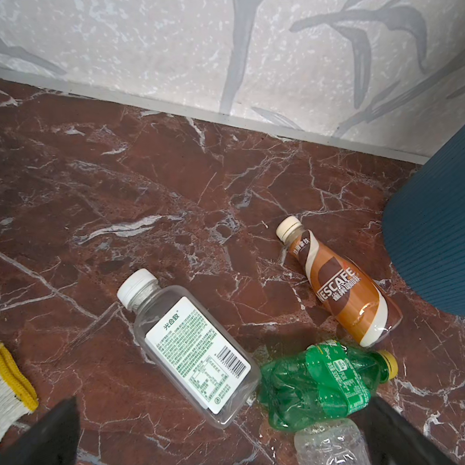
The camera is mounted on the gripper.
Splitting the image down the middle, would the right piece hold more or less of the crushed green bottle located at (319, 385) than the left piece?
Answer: more
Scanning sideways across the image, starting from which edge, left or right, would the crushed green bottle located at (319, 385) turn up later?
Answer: left
